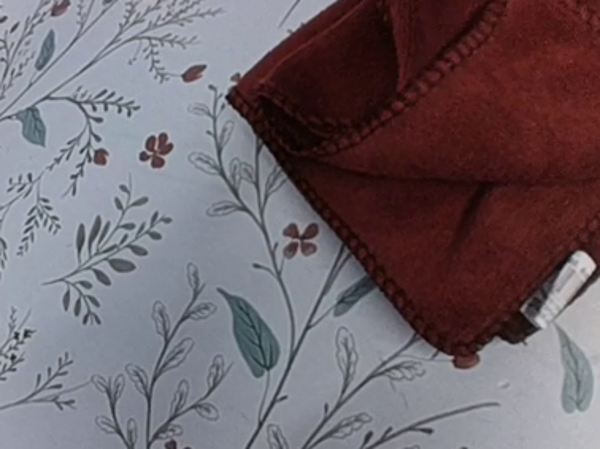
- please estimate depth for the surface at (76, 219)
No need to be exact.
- 22 centimetres
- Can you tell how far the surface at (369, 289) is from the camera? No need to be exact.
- 17 centimetres
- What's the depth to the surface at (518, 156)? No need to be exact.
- 15 centimetres
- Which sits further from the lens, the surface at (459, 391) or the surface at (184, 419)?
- the surface at (184, 419)
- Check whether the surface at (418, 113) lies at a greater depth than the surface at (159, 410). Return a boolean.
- false
